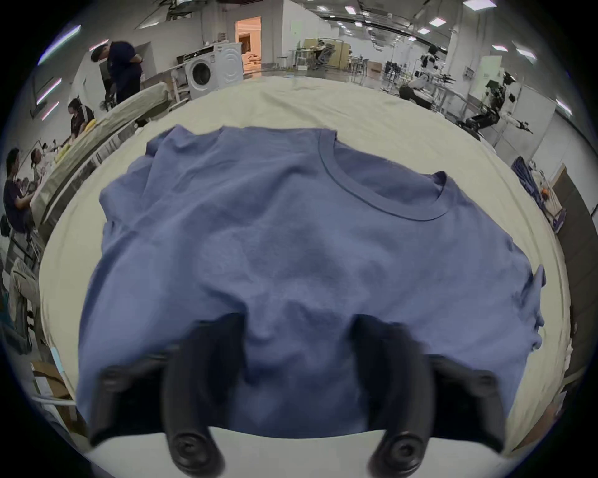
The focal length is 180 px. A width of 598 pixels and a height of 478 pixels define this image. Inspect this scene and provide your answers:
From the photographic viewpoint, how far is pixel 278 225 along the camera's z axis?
160mm

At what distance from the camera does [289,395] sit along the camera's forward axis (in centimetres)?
9.6

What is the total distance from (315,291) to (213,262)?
0.088 meters

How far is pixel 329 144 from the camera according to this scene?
0.725 feet

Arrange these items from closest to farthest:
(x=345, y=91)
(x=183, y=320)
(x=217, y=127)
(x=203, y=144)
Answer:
(x=183, y=320) < (x=203, y=144) < (x=217, y=127) < (x=345, y=91)

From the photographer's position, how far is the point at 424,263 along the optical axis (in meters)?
0.151

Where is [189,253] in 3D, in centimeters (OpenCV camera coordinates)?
(-9.7, 1.2, 13.7)

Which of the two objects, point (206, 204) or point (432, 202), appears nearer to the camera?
point (206, 204)

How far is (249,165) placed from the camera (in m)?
0.195

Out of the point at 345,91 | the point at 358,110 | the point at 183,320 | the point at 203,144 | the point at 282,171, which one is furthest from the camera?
the point at 345,91

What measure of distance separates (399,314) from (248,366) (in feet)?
0.423

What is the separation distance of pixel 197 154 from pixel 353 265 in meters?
0.255

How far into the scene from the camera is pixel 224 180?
0.183m

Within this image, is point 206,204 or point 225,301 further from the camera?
point 206,204

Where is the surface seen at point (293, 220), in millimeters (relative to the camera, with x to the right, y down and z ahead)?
(-5, -18, 163)

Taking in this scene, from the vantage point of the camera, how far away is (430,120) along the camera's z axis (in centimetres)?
38.0

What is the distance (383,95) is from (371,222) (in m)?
0.638

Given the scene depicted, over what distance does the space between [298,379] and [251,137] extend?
0.292 meters

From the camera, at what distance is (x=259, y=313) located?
4.82 inches

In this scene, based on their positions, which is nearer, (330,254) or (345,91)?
(330,254)

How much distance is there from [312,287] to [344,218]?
0.076 metres

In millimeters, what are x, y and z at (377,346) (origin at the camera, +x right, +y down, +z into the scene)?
(45, 61, 83)

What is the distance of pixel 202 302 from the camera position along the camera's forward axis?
12.3 centimetres
